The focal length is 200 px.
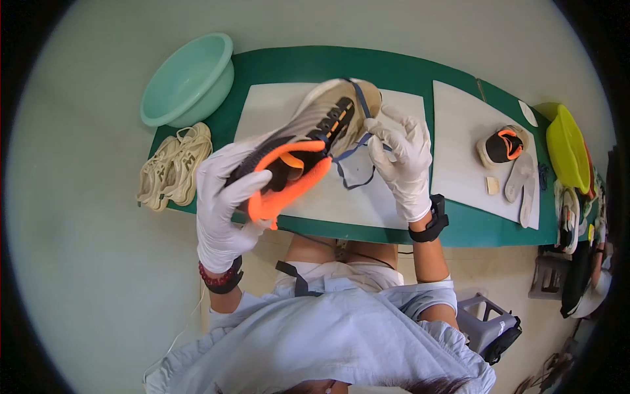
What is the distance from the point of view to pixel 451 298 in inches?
10.17

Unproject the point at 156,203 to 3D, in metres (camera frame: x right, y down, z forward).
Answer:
(-0.474, 0.023, 0.472)

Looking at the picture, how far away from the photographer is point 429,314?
26.3 centimetres

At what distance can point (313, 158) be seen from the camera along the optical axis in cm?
23.0

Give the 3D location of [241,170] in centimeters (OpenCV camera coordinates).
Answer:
(-7.5, -2.6, 19.8)

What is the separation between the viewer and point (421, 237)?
29.8 cm

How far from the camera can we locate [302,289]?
1.438 feet

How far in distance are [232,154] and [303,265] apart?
1.509ft

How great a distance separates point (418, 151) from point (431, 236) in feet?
0.51

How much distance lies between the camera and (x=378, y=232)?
0.43m

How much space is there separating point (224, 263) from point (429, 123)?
55.7cm

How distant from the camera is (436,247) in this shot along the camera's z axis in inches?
11.70

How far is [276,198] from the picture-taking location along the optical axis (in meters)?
0.24

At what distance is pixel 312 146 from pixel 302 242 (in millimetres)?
433

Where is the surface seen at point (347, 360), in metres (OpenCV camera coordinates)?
(0.038, 0.190, 0.173)

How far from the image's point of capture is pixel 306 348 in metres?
0.20
